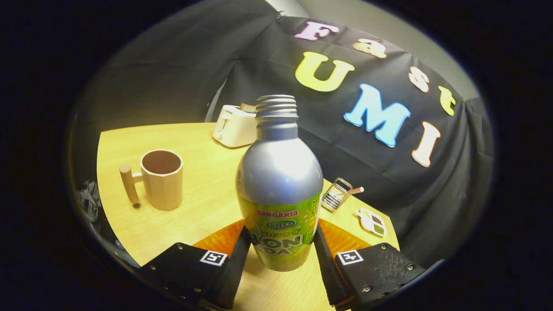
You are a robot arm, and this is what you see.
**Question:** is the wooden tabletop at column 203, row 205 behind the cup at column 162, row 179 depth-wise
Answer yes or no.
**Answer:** Yes

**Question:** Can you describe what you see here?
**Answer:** A silver bottle with a green label stands between your gripper's fingers at a light wooden table, with a brown mug, a white toaster-like object and a few small items around it, and colourful letters on a black cloth behind.

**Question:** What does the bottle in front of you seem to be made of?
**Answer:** It seems to be made of metal, probably aluminium.

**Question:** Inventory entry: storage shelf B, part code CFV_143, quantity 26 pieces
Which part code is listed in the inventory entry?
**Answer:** CFV_143

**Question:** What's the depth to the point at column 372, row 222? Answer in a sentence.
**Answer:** From the viewpoint of this photo, the point at column 372, row 222 is 379 mm away.

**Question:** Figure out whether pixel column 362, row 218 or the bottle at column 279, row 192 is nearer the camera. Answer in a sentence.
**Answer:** Weighing the bottle at column 279, row 192 against pixel column 362, row 218 for camera distance, the nearer is the bottle at column 279, row 192.

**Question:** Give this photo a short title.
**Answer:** Gripper at a Silver Bottle

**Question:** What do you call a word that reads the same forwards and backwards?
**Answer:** A palindrome

